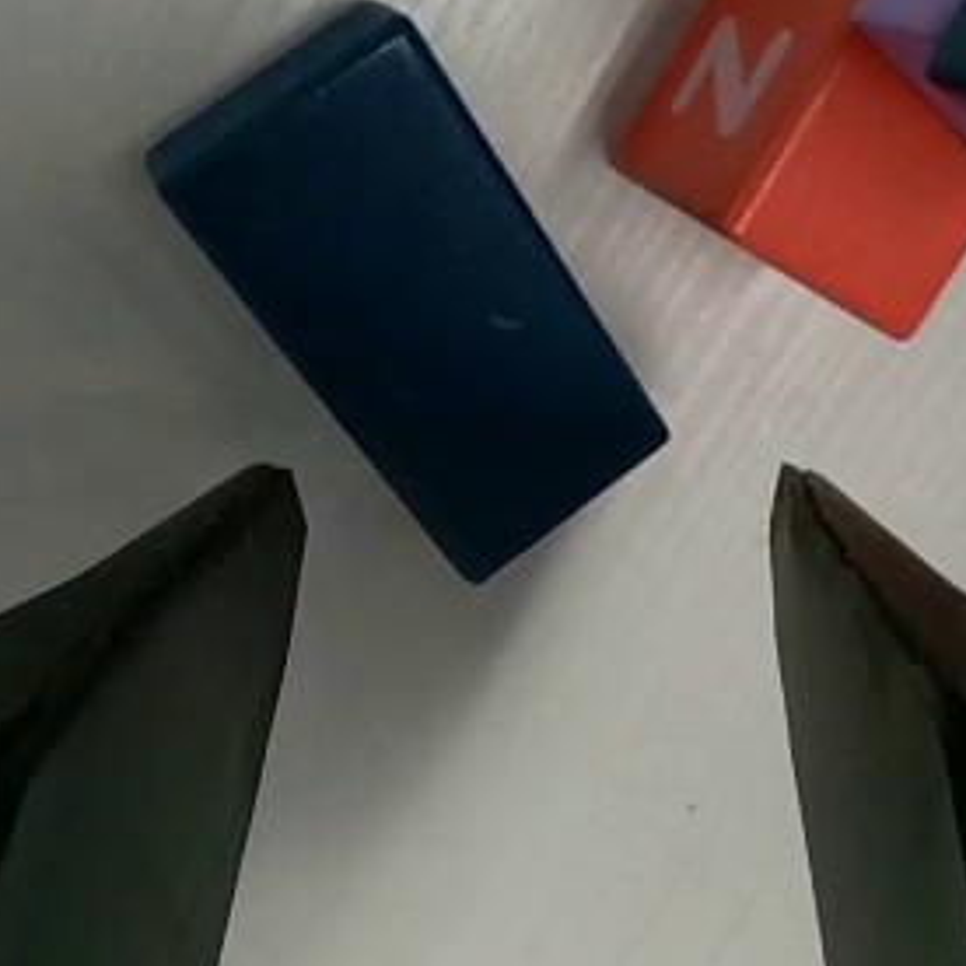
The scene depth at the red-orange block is 13.5cm.
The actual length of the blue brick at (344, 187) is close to 6.0cm.
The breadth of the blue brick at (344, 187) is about 2.9cm.
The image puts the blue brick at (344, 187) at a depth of 13.6cm.
